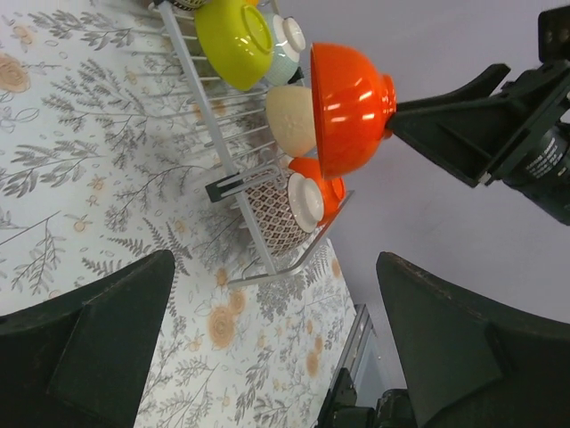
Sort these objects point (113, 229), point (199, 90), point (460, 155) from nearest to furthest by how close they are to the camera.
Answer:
point (460, 155) < point (113, 229) < point (199, 90)

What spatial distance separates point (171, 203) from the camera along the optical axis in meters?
0.37

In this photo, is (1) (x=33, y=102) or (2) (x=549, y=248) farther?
(2) (x=549, y=248)

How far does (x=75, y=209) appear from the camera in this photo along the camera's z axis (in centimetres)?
27.7

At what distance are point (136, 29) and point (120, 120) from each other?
0.396 ft

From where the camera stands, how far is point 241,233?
0.46 meters

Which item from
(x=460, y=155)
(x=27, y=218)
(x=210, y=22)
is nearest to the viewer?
(x=27, y=218)

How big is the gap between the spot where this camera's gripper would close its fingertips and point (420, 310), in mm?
64

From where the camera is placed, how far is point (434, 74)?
0.58 meters

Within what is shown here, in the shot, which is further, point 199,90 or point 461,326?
point 199,90

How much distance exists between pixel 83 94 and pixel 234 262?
24.0cm

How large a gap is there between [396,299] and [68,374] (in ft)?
0.34

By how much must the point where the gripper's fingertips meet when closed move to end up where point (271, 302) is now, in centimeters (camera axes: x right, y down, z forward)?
(-0.8, 10.0, 33.5)

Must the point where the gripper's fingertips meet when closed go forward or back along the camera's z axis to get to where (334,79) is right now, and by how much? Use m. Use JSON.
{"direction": "forward", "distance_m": 0.092}

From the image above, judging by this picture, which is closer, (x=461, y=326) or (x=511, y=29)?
(x=461, y=326)

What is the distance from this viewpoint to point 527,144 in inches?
9.89

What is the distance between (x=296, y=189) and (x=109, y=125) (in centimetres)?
20.1

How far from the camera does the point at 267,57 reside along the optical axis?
1.412ft

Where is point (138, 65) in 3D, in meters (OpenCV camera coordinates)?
(-0.149, -0.161, 0.369)

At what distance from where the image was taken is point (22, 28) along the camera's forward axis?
0.897ft

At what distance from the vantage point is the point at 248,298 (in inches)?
17.42

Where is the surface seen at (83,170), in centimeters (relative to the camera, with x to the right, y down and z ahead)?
(-16.3, -3.9, 29.0)

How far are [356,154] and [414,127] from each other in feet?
0.16

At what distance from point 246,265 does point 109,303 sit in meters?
0.36

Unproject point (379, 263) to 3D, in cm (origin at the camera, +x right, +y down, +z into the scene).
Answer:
(4.4, 2.0, 15.0)

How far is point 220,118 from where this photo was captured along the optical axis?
0.47m

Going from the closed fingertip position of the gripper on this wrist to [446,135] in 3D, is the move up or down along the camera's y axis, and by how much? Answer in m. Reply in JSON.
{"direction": "up", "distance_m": 0.080}
